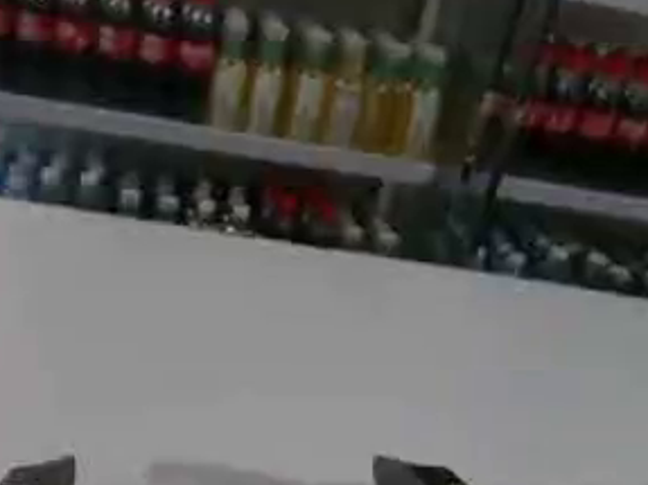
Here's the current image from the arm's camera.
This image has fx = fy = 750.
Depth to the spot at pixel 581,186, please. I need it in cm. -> Approximately 153.5 centimetres.
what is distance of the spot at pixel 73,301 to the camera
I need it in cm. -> The camera is 45.7 centimetres from the spot at pixel 73,301.
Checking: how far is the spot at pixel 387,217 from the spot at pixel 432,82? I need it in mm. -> The distance is about 303 millimetres.
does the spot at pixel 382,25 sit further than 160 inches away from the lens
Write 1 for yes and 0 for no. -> 0
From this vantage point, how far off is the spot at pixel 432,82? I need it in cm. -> Its depth is about 141.8 centimetres.
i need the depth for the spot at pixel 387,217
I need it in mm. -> Around 1596 millimetres.
